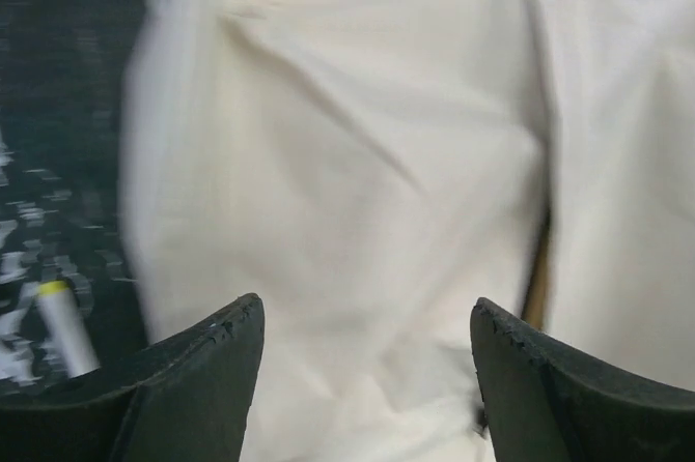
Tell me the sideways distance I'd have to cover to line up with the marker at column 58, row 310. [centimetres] 17.7 cm to the left
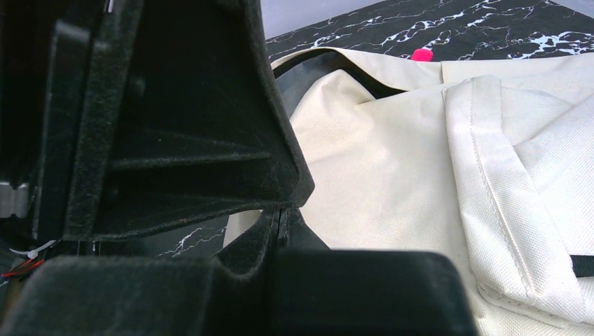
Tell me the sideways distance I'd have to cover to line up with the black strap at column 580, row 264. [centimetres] 14.2 cm to the right
